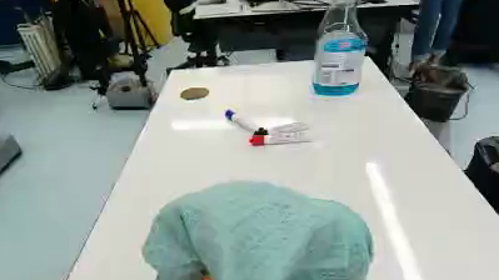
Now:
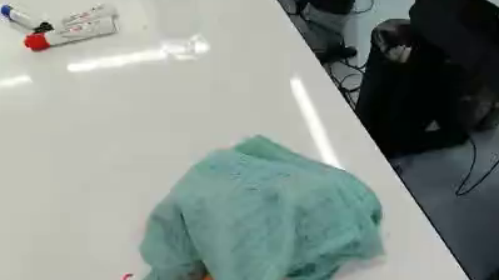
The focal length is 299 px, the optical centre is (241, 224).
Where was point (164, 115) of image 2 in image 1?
[360, 210]
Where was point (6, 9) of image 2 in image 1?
[230, 112]
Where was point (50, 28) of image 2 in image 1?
[266, 132]
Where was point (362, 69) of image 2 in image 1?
hidden
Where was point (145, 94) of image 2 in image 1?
[342, 191]
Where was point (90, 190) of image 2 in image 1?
hidden
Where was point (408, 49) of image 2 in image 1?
out of view
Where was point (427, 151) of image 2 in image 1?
out of view
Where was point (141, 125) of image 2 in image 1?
hidden
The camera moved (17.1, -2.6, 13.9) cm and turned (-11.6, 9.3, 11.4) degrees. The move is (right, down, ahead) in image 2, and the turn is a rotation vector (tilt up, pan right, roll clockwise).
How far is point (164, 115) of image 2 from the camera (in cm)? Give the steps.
In image 1: (360, 210)
Lens distortion: small
Corrected for the turn = (360, 210) rotated by (11.6, -9.3, -11.4) degrees = (299, 132)
Parallax in x = 299 - 164 = 135 px
Pixels from centre = 299 - 241 = 58 px
Depth = (focal length * move right - pixels from centre * move ahead) / parallax = (299 * 17.1 - 58 * 13.9) / 135 = (5112.9 - 806.2) / 135 = 4306.7 / 135 = 31.9 cm
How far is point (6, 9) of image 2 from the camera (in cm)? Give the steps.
In image 1: (230, 112)
Lens distortion: too large to triangulate
Depth ≈ 44.9 cm
